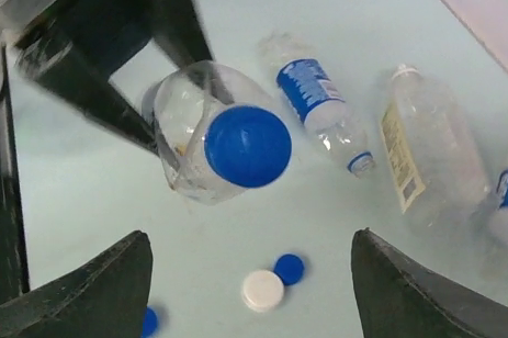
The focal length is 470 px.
> Relative to the white cap near x=262, y=286, how far left/right, up/down and forward/back is the bottle near x=334, y=126, using the camera's directions? [centimetres]
Right 8.5 cm, up 16.5 cm, forward 9.3 cm.
> Hey, how would you shift the blue cap near x=249, y=146 so it ends up where the bottle near x=334, y=126 is? Use the camera's left/right, up/down and forward/back. [centimetres]
Right 9.6 cm, up 5.2 cm, forward 38.3 cm.
